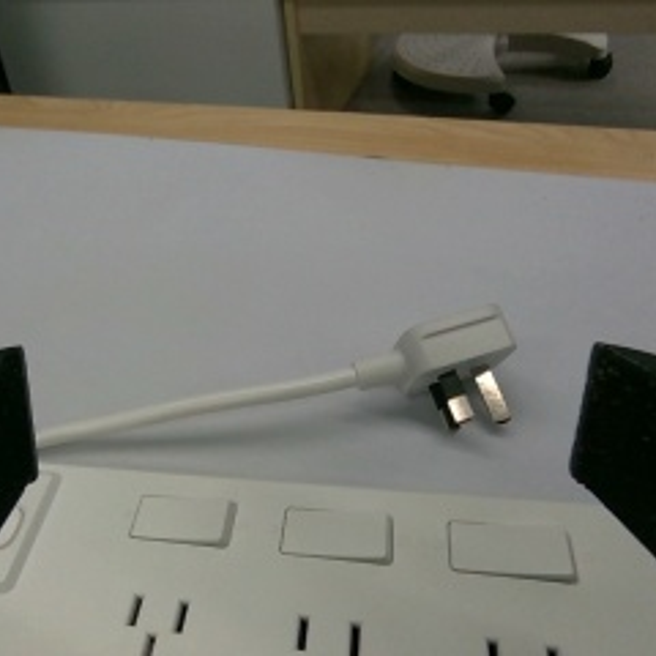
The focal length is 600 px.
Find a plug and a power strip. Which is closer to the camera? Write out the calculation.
Plug: pixel (449, 348), depth ≈ 19.4 cm
Power strip: pixel (157, 567), depth ≈ 16.1 cm
Depths: 16.1 < 19.4
Answer: power strip
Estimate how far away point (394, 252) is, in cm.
28.3
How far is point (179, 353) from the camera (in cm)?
25.6
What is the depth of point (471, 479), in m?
0.193
